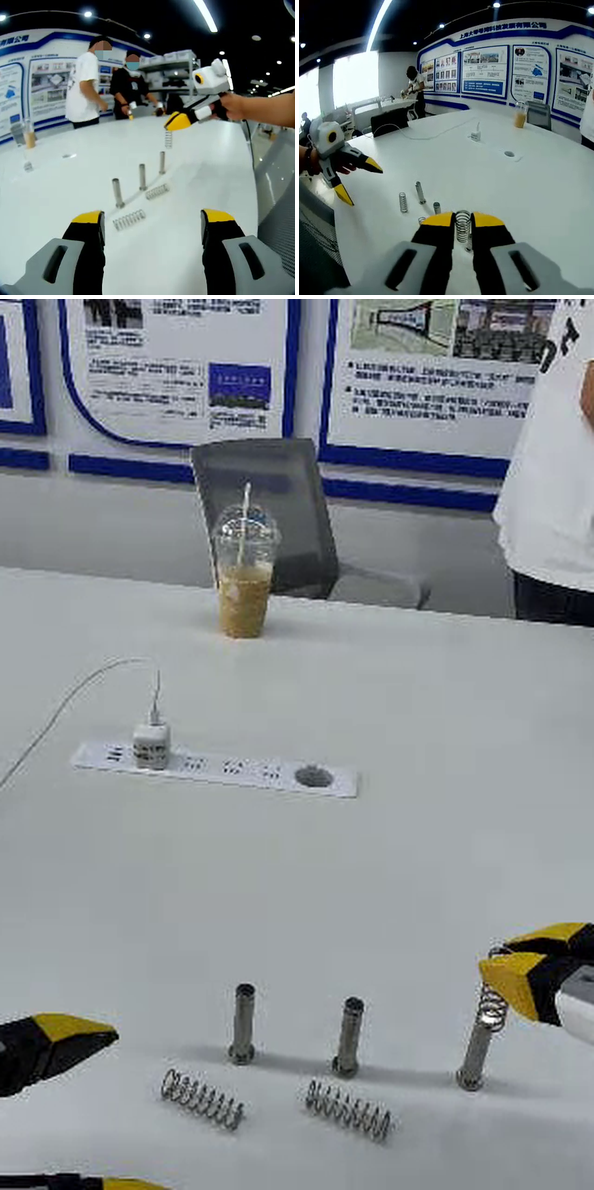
If I'm looking through this camera, how far away is the spring seen at (462, 226)? 0.4ft
Which sits further from the lens, the point at (450, 92) or the point at (529, 250)? the point at (450, 92)
I'd like the distance from the camera to the point at (461, 101). 10.0ft
Please identify which of the point at (416, 66) and the point at (553, 114) is nearest the camera. the point at (553, 114)
For the point at (482, 155) and the point at (432, 50), which is farther from the camera? the point at (432, 50)
